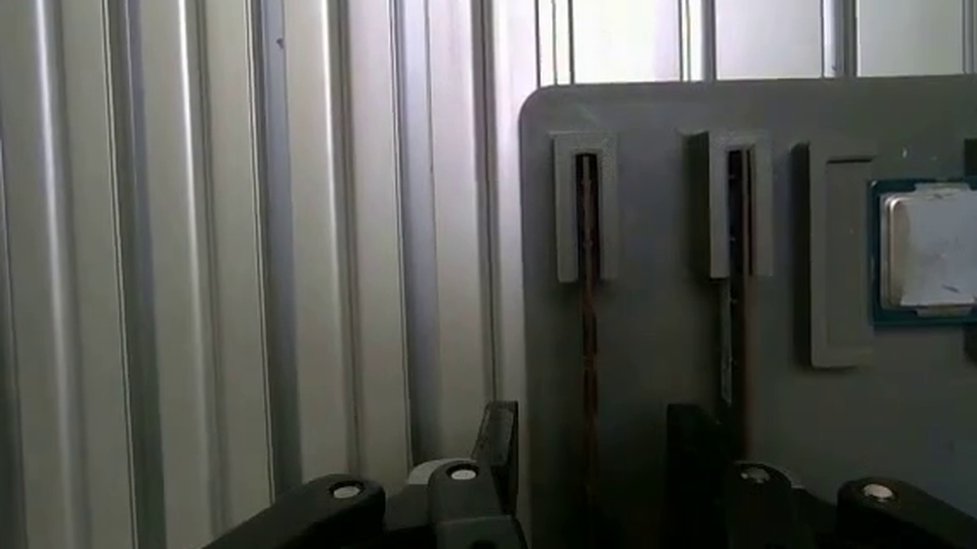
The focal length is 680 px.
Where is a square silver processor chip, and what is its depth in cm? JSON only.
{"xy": [942, 229], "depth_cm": 16.6}
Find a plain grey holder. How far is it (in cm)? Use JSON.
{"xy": [570, 147], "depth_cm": 16.7}
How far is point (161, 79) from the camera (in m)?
0.184
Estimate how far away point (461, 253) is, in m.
0.185
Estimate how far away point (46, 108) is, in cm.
18.4
